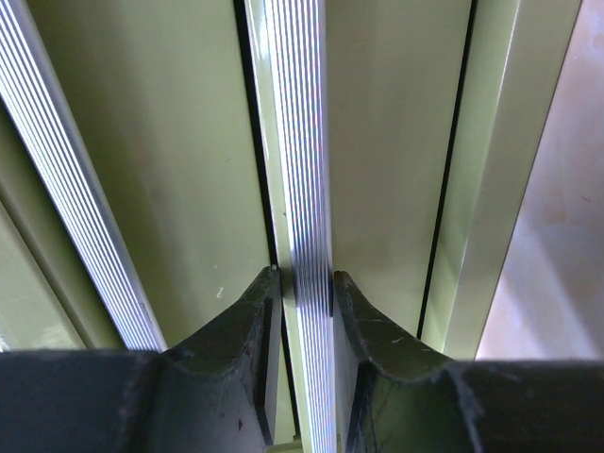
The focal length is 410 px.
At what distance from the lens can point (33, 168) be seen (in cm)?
11.3

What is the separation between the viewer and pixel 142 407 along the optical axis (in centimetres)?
3.5

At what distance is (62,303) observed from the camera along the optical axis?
0.429 feet

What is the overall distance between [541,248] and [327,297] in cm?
6.9

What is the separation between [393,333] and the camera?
87 millimetres

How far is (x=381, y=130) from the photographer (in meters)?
0.12

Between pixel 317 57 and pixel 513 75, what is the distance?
0.175 ft

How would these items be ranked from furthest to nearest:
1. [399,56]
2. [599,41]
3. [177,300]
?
[177,300] > [399,56] > [599,41]

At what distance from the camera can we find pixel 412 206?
0.14 meters

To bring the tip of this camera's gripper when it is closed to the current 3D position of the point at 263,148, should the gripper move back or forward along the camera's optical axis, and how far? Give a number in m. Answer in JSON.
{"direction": "back", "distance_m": 0.032}

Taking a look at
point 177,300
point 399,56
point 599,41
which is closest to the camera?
point 599,41

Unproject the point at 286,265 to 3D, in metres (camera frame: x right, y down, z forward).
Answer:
(-0.005, 0.013, 0.137)

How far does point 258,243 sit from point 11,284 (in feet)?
0.24

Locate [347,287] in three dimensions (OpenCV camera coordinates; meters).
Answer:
(0.013, 0.018, 0.119)

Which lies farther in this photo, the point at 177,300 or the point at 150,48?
the point at 177,300

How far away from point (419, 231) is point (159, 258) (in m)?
0.09

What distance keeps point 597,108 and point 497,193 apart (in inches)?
1.53

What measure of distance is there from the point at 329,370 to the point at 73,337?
0.307 ft

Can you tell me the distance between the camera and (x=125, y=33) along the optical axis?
0.336ft

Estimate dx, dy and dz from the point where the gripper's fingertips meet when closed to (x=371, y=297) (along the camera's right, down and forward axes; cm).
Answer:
(2.7, 1.0, 2.0)

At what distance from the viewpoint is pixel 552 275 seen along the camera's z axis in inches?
4.61

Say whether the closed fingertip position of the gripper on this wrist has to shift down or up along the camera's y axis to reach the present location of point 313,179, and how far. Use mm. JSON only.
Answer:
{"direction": "up", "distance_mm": 33}

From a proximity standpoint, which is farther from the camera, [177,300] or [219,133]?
[177,300]

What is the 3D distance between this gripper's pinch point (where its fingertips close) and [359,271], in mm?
22

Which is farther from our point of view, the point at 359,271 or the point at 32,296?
the point at 359,271

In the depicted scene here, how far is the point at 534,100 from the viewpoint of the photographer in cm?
11.0

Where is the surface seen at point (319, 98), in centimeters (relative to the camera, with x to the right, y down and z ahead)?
(0.4, -3.3, 10.4)
